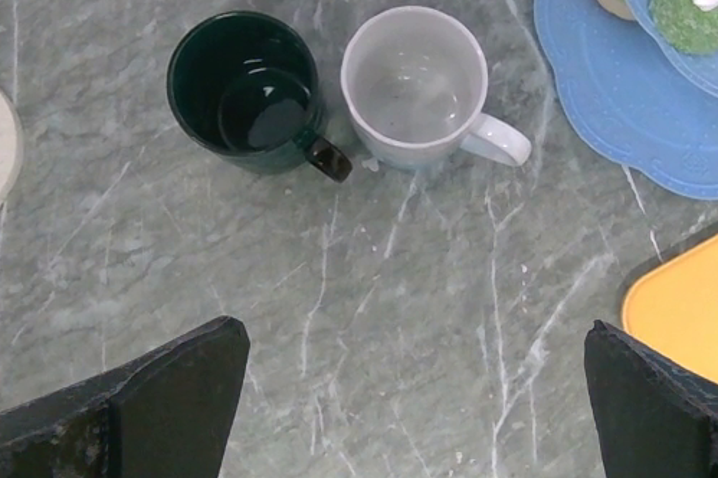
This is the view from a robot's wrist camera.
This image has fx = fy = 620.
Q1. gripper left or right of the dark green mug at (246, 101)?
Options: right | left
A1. right

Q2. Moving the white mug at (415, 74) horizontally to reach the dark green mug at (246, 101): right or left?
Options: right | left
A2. left

